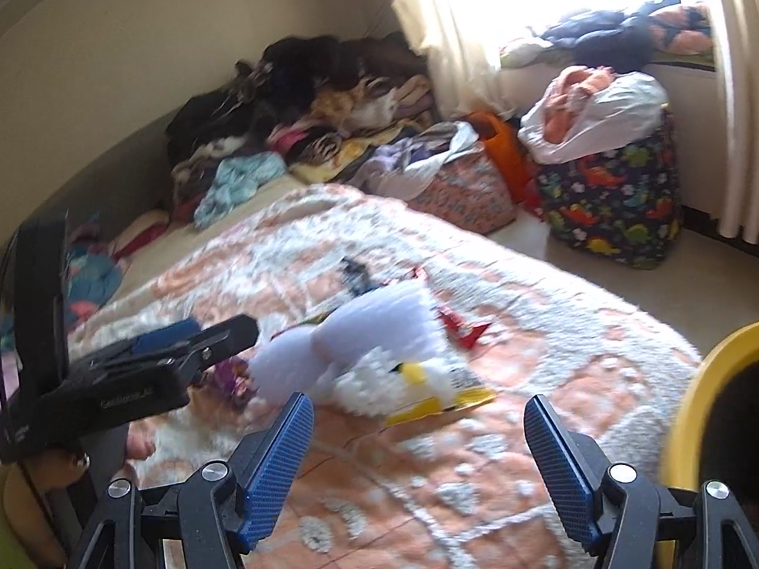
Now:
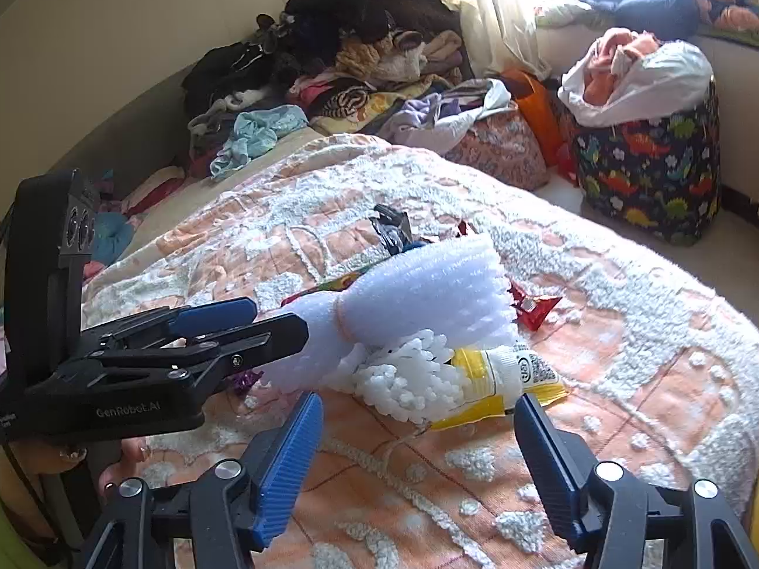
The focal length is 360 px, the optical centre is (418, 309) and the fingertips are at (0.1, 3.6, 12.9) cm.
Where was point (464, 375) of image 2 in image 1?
[407, 382]
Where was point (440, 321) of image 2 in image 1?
[387, 342]
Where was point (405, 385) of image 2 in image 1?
[362, 386]
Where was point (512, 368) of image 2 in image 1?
[443, 377]
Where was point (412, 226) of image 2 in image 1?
[374, 273]
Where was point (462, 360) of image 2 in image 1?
[405, 370]
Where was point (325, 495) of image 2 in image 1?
[310, 480]
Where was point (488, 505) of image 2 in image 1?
[432, 479]
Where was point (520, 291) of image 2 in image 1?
[457, 320]
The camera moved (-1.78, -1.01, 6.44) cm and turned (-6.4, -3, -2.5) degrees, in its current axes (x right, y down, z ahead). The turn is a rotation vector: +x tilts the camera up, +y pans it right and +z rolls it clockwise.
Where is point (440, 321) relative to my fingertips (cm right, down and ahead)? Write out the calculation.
Match in image 1: (387, 342)
Lens distortion: small
Corrected for the turn = (387, 342) rotated by (6.4, 3, 2.5) degrees = (405, 301)
Disparity in x = 405 − 440 = -35 px
Pixels from centre = 405 − 418 = -13 px
Depth = (focal length × move right − pixels from centre × move ahead) ÷ disparity = (360 × (-1.78) − (-13) × 6.44) ÷ (-35) = (-640.8 − (-83.72)) ÷ (-35) = -557.08 ÷ (-35) = 15.9 cm
Right of the camera = (x − centre x) × depth ÷ focal length = (440 − 418) × 15.9 ÷ 360 = 1.0 cm
Down from the camera = (y − centre y) × depth ÷ focal length = (321 − 309) × 15.9 ÷ 360 = 0.5 cm
Offset = (right, down, depth) − fingertips = (1.0, 0.5, 15.9) − (0.1, 3.6, 12.9) = (0.9, -3.1, 3.0) cm
If I closed now, would that point be between the fingertips? no
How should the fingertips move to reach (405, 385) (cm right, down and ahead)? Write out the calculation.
Match in image 1: (362, 386)
Lens distortion: small
Corrected for the turn = (362, 386) rotated by (6.4, 3, 2.5) degrees = (380, 342)
Disparity in y = 342 − 385 = -43 px
Pixels from centre = 342 − 309 = 33 px
Depth = (focal length × move down − pixels from centre × move ahead) ÷ disparity = (360 × (-1.01) − 33 × 6.44) ÷ (-43) = (-363.6 − 212.52) ÷ (-43) = -576.12 ÷ (-43) = 13.4 cm
Right of the camera = (x − centre x) × depth ÷ focal length = (405 − 418) × 13.4 ÷ 360 = -0.5 cm
Down from the camera = (y − centre y) × depth ÷ focal length = (385 − 309) × 13.4 ÷ 360 = 2.8 cm
Offset = (right, down, depth) − fingertips = (-0.5, 2.8, 13.4) − (0.1, 3.6, 12.9) = (-0.6, -0.8, 0.5) cm
If I closed now, would that point be between the fingertips? maybe
